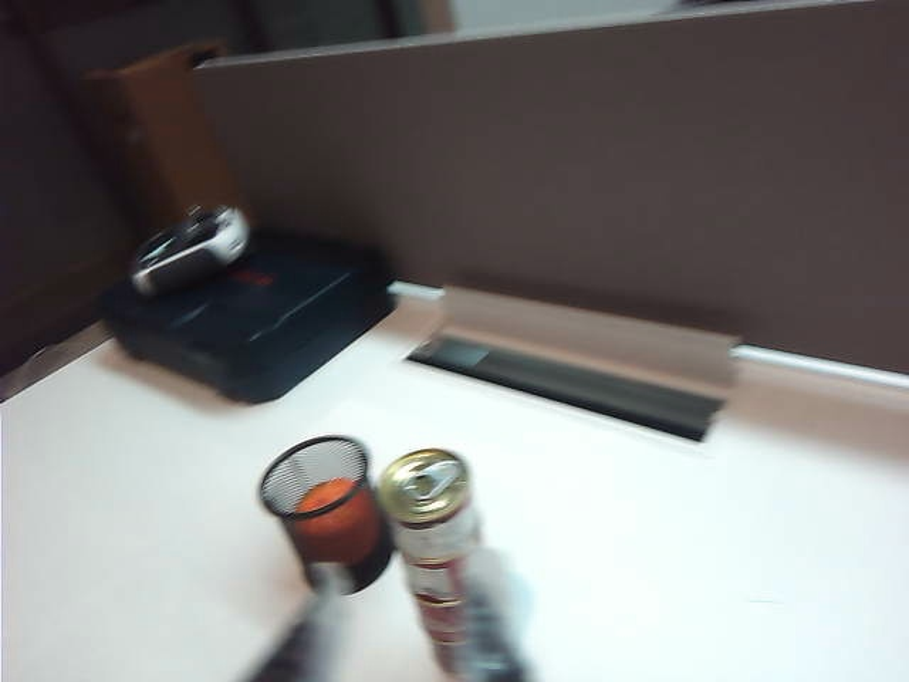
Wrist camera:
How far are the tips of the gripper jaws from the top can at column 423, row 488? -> 27.5 centimeters
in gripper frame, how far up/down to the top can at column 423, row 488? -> down: 18.2 centimeters
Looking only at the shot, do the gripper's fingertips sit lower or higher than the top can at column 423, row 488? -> lower
